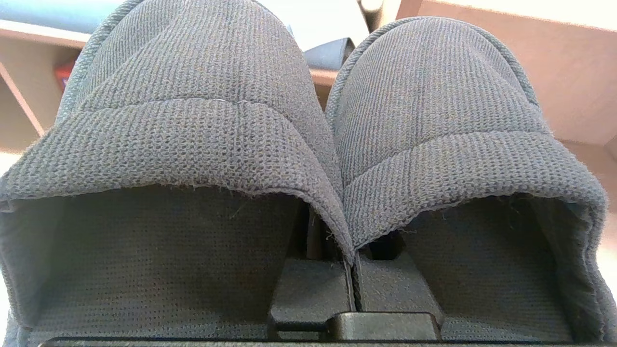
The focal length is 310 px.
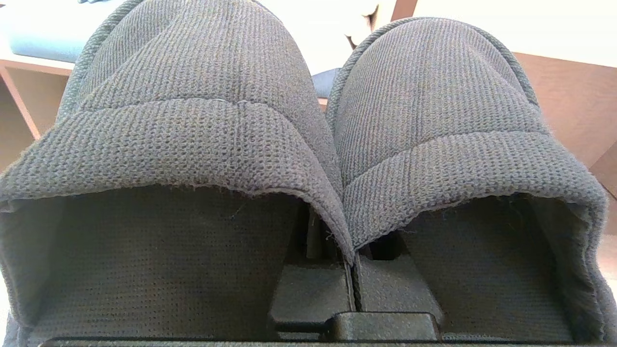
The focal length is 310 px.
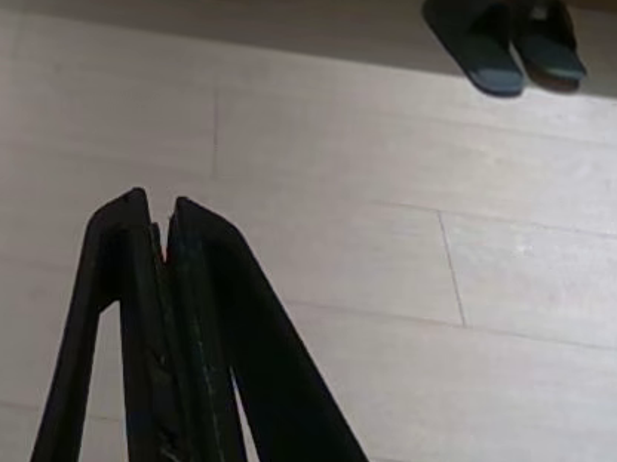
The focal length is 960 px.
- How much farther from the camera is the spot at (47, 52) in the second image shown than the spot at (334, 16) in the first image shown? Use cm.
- 8.5 cm
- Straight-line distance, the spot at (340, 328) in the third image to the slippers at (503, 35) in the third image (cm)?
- 70.9 cm
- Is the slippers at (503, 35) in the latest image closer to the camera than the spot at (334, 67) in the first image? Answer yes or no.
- No
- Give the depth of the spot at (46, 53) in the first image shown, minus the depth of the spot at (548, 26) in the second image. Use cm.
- 19.5 cm
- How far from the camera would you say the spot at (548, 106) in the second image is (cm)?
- 120.3 cm
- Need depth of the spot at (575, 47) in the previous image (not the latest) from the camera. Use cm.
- 57.3 cm
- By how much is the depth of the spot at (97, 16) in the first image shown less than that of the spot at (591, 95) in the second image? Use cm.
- 59.2 cm
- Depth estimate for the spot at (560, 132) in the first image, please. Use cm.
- 130.0 cm
